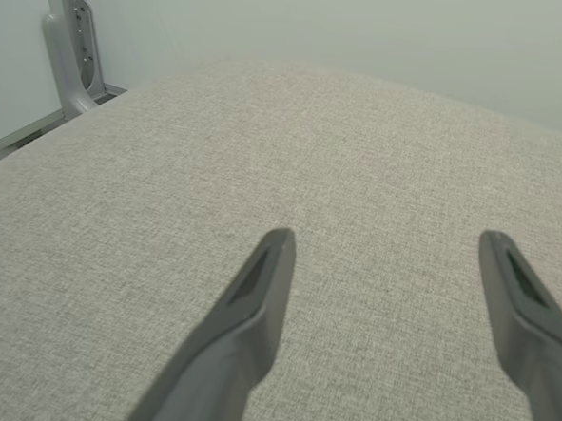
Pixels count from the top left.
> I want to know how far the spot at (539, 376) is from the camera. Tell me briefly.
6.8 cm or so.
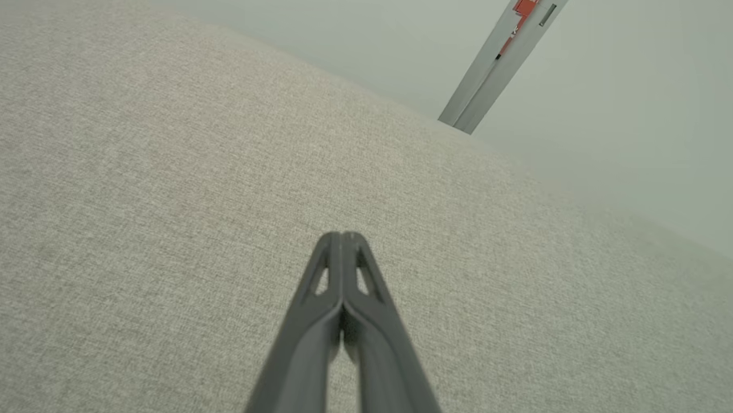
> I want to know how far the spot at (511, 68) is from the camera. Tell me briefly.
71.8 cm or so.
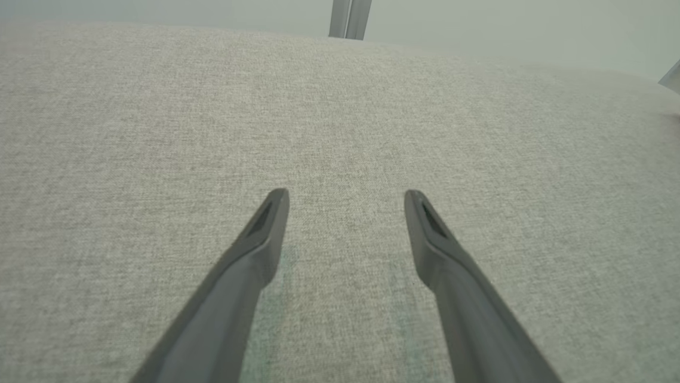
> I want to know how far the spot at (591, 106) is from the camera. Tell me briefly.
28.5 cm or so.
